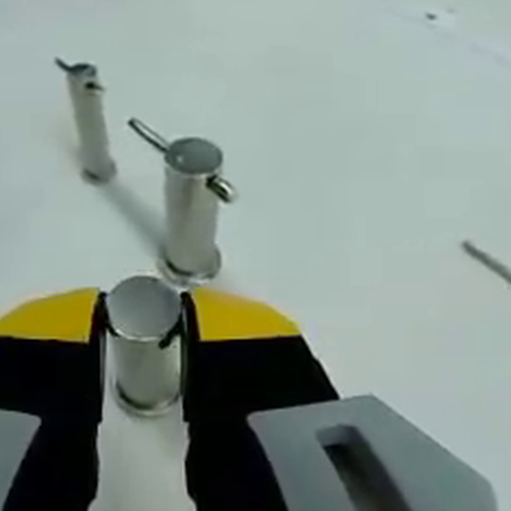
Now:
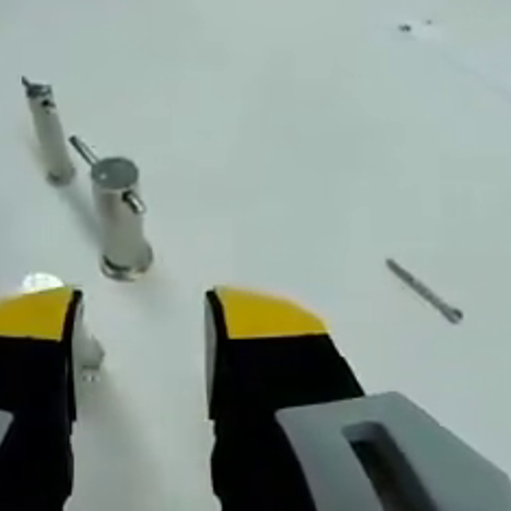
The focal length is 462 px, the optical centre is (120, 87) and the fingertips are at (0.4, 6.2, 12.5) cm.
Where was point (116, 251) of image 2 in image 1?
[180, 253]
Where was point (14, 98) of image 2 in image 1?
[45, 87]
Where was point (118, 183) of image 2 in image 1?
[197, 167]
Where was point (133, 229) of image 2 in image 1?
[206, 227]
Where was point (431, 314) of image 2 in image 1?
[509, 293]
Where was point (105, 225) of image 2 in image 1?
[172, 221]
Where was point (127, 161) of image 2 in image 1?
[204, 142]
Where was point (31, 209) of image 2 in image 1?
[65, 207]
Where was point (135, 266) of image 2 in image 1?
[202, 272]
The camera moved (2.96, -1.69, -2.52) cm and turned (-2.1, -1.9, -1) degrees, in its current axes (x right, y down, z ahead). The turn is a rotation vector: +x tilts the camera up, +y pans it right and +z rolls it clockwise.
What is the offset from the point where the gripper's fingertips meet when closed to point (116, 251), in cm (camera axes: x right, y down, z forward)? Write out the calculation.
In image 1: (180, 253)
Lens distortion: small
Without the rotation = (180, 253) rotated by (2.1, 1.9, 1) degrees = (192, 236)
Shift in x = 192 - 116 = 76 px
Pixels from centre = 192 - 120 = 72 px
Depth = (focal length * move right - pixels from centre * move ahead) / shift = (462 * 2.96 - 72 * (-2.52)) / 76 = (1367.52 - (-181.44)) / 76 = 1548.96 / 76 = 20.4 cm
Right of the camera ≈ -0.2 cm
Down from the camera ≈ 7.6 cm
From the fingertips = (right, down, depth) - fingertips = (-0.2, 7.6, 20.4) - (0.4, 6.2, 12.5) = (-0.6, 1.4, 7.9) cm
Between the fingers? no
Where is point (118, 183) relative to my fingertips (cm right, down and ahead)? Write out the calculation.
In image 1: (197, 167)
Lens distortion: small
Without the rotation = (197, 167) rotated by (2.1, 1.9, 1) degrees = (211, 152)
Shift in x = 211 - 118 = 93 px
Pixels from centre = 211 - 120 = 91 px
Depth = (focal length * move right - pixels from centre * move ahead) / shift = (462 * 2.96 - 91 * (-2.52)) / 93 = (1367.52 - (-229.32)) / 93 = 1596.84 / 93 = 17.2 cm
Right of the camera = (x - centre x) * depth / focal length = (118 - 120) * 17.2 / 462 = -0.1 cm
Down from the camera = (y - centre y) * depth / focal length = (183 - 87) * 17.2 / 462 = 3.6 cm
From the fingertips = (right, down, depth) - fingertips = (-0.1, 3.6, 17.2) - (0.4, 6.2, 12.5) = (-0.5, -2.6, 4.7) cm
Between the fingers? no
